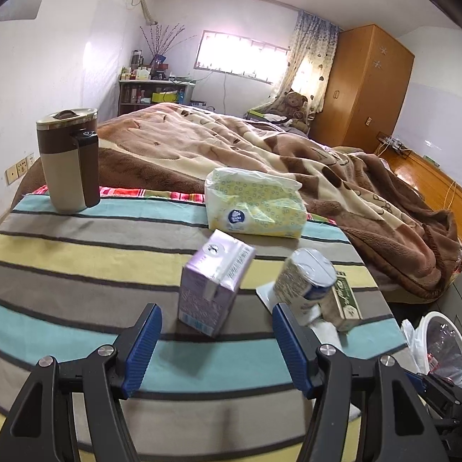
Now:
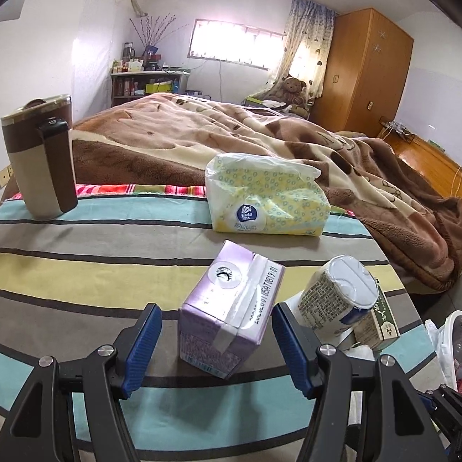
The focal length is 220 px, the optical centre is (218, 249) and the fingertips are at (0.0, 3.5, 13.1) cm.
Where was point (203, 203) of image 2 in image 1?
[202, 207]
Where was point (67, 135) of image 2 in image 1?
[97, 146]
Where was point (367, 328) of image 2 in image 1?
[332, 310]
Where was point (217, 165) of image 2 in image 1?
[214, 177]
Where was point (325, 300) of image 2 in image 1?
[292, 281]
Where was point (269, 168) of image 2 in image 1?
[257, 181]
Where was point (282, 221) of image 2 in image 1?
[265, 223]
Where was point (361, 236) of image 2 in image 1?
[339, 241]
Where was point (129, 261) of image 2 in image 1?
[141, 248]
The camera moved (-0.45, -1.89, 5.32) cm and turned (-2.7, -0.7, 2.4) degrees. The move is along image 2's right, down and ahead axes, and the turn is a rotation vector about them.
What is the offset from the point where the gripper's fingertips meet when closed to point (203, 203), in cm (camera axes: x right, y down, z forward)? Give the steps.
In image 1: (202, 207)
Lens distortion: small
With the camera's turn undone = (202, 207) rotated by (2.7, 0.7, -2.4) degrees = (203, 197)
Parallax in y = 197 - 203 = -6 px, too small to triangulate
Estimated depth ≈ 26.2 cm
Right of the camera = (x - centre x) · depth / focal length = (203 - 218) · 26.2 / 220 = -1.8 cm
Down from the camera = (y - centre y) · depth / focal length = (203 - 249) · 26.2 / 220 = -5.5 cm
Offset = (right, down, depth) - fingertips = (-1.8, -5.5, 26.2) - (0.0, 3.5, 13.1) = (-1.8, -9.0, 13.1) cm
Between the fingers? no
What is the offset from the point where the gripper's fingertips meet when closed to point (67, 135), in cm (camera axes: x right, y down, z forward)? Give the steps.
In image 1: (97, 146)
Lens distortion: too large to triangulate
Estimated depth ≈ 13.6 cm
Right of the camera ≈ -13.1 cm
Down from the camera ≈ -9.9 cm
Offset = (right, down, depth) - fingertips = (-13.1, -9.9, 13.6) - (0.0, 3.5, 13.1) = (-13.1, -13.4, 0.5) cm
Between the fingers? no
